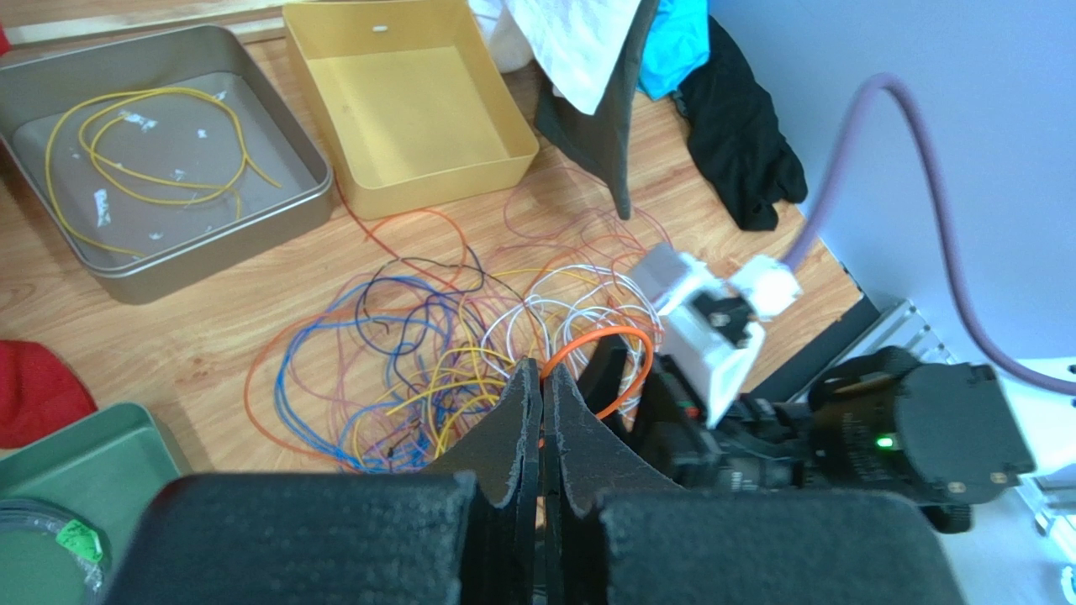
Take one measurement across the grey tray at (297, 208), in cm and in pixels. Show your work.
Actual size ≈ 20.1 cm
Edges: (115, 42), (218, 271)
Apparent size = √((218 - 115)² + (271 - 42)²) = 251 px
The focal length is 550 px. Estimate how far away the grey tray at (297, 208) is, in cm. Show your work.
Depth = focal length · actual size / apparent size = 550 · 20.1 / 251 = 44.0 cm
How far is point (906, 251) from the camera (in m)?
0.696
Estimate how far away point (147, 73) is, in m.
0.466
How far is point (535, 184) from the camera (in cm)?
58.9
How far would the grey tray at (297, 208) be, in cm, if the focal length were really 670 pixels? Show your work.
Depth = focal length · actual size / apparent size = 670 · 20.1 / 251 = 53.7 cm
